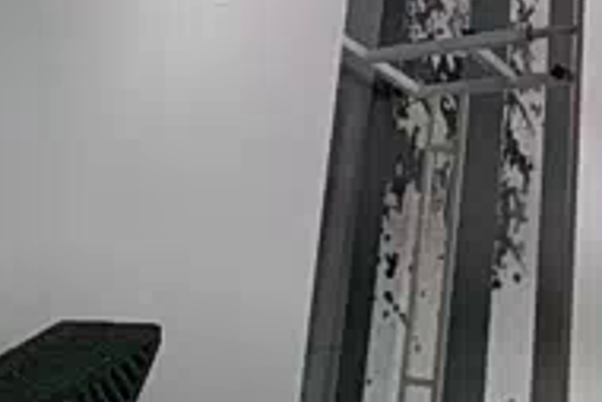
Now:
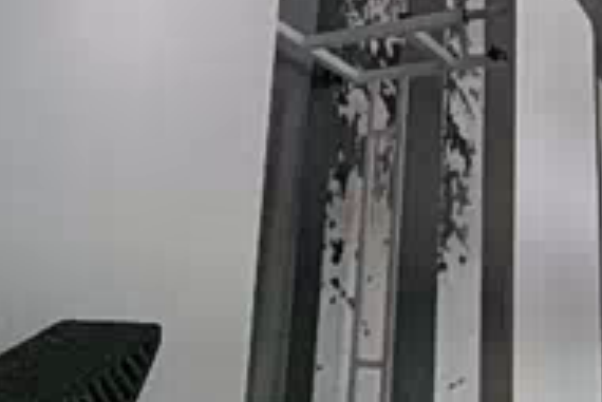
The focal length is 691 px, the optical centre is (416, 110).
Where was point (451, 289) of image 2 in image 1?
[505, 308]
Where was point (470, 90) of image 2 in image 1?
[531, 106]
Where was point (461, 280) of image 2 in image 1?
[515, 299]
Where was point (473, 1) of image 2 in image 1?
[537, 16]
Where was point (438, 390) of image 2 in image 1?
out of view
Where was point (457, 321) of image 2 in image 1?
[510, 340]
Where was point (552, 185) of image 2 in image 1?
out of view
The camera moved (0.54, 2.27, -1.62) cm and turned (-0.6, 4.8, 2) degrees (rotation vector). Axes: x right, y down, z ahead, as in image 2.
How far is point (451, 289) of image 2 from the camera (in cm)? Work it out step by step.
Same point in image 1: (505, 308)
Lens distortion: small
Without the rotation = (505, 308) rotated by (0.6, -4.8, -2) degrees = (453, 297)
Shift in y = 297 - 289 = 8 px, too small to triangulate
Depth by eye: about 261.2 cm
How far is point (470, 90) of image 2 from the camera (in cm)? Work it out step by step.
Same point in image 1: (531, 106)
Lens distortion: small
Without the rotation = (531, 106) rotated by (0.6, -4.8, -2) degrees = (472, 96)
Shift in y = 96 - 90 = 6 px, too small to triangulate
Depth by eye: about 297.9 cm
